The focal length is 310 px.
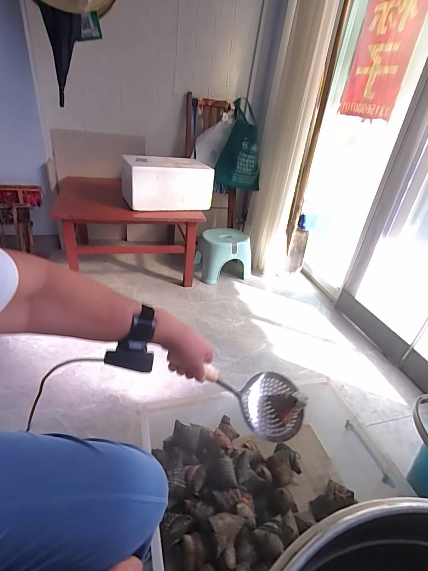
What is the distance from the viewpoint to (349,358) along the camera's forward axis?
1402 millimetres

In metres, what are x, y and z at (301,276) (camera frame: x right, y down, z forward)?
(0.543, -0.053, 1.952)

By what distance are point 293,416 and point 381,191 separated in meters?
1.21

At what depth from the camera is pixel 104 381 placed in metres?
1.15

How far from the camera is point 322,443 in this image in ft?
3.28

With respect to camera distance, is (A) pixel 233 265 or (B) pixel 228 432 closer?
(B) pixel 228 432

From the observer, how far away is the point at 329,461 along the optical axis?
3.102ft

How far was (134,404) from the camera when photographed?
105.9 centimetres

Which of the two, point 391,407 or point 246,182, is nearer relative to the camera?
point 391,407

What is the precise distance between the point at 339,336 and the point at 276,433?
937 mm

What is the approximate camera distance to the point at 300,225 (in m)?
1.99

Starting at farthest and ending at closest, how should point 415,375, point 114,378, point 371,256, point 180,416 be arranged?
point 371,256
point 415,375
point 114,378
point 180,416

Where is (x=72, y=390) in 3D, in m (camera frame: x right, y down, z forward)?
(-0.480, 0.358, 1.066)

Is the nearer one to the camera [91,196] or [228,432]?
[228,432]

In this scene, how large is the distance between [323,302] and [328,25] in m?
1.27

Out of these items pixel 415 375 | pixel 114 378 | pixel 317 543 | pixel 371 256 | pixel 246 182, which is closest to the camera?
pixel 317 543

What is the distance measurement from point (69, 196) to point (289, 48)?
4.370 ft

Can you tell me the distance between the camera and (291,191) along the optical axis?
1.90 m

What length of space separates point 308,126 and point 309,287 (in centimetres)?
90.0

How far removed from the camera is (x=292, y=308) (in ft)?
5.61

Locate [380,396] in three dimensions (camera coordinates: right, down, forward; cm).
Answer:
(65.5, 43.5, 123.0)

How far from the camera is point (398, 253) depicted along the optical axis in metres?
1.41

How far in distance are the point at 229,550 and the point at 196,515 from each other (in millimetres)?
94
